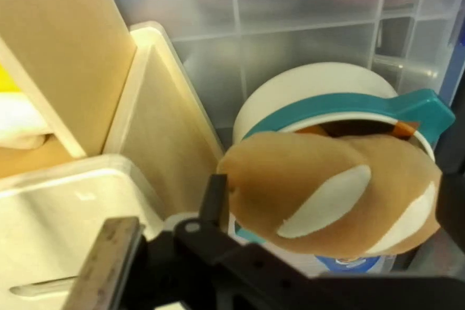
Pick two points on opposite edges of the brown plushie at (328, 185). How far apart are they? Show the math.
True span ≈ 5.5 cm
Opposite edges: (327, 256), (330, 137)
Apparent span = √((330 − 327)² + (256 − 137)²) = 119 px
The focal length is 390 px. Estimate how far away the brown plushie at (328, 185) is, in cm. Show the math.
Distance from the camera = focal length × true span / apparent span = 390 × 5.5 / 119 = 18.0 cm
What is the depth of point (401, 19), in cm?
23.4
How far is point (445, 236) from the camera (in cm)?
42.5
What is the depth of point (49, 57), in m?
0.14
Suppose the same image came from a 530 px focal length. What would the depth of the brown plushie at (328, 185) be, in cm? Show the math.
Distance from the camera = focal length × true span / apparent span = 530 × 5.5 / 119 = 24.5 cm
